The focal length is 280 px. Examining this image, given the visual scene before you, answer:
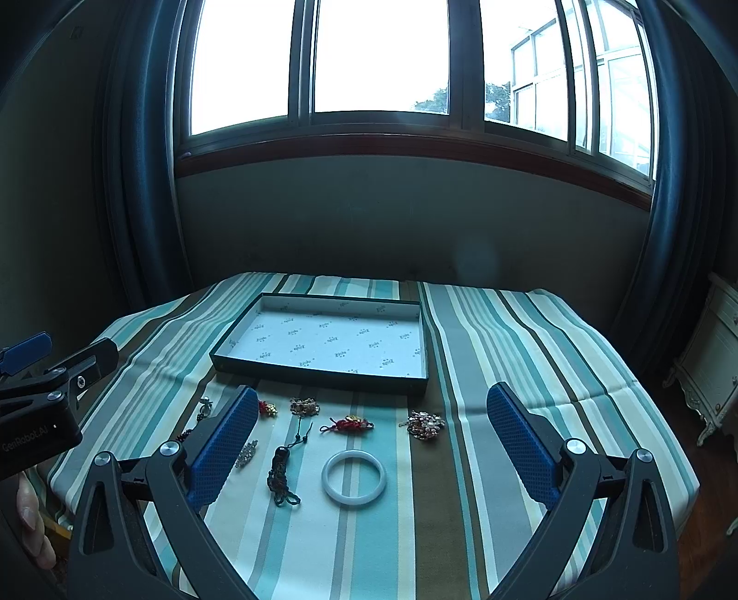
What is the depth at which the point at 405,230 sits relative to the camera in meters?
0.886

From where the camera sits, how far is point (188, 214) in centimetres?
88.1

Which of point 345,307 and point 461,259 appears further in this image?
point 461,259

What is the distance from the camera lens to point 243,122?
0.796 meters

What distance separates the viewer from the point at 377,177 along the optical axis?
2.645ft

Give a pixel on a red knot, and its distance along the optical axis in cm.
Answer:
(349, 425), 31.8 cm

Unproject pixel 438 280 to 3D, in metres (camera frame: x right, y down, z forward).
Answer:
(0.231, -0.098, 0.967)

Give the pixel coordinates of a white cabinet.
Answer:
(711, 365)

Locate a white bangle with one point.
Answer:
(354,478)

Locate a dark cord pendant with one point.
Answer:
[280,476]

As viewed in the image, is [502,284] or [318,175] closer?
[318,175]

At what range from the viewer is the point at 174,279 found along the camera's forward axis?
0.855m

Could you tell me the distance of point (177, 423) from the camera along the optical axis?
11.68 inches

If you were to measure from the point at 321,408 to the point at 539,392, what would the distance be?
0.323 meters

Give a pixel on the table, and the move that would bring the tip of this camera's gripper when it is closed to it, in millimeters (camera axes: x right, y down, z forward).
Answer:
(531, 351), offset (285, 41, 321)

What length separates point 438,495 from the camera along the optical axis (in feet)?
0.800

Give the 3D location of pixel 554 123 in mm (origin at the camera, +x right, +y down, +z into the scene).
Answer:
(719, -735, 764)

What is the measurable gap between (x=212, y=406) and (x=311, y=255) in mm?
694

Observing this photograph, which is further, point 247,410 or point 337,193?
point 337,193

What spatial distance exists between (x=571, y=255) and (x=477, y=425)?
899 millimetres

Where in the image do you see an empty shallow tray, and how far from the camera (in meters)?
(318, 376), 0.369 meters

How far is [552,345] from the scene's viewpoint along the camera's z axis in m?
0.466

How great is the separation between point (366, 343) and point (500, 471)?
0.957ft
